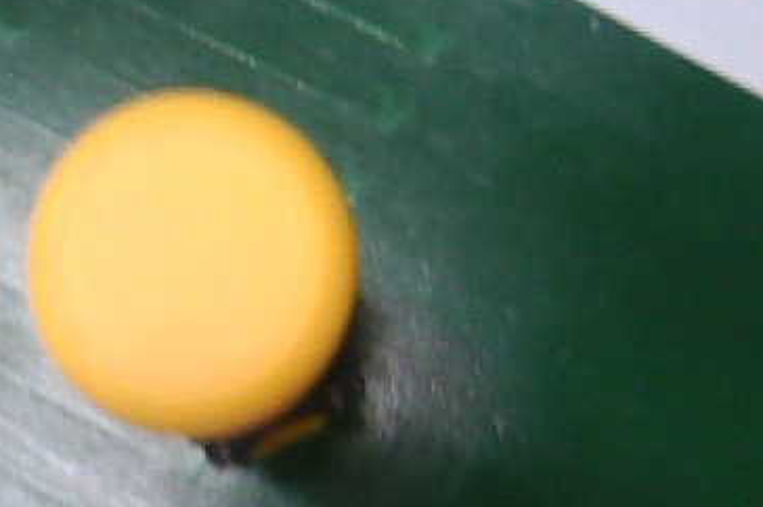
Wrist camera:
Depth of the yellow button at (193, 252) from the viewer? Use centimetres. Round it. 12 cm or so.
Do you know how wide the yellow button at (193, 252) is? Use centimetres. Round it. roughly 4 cm
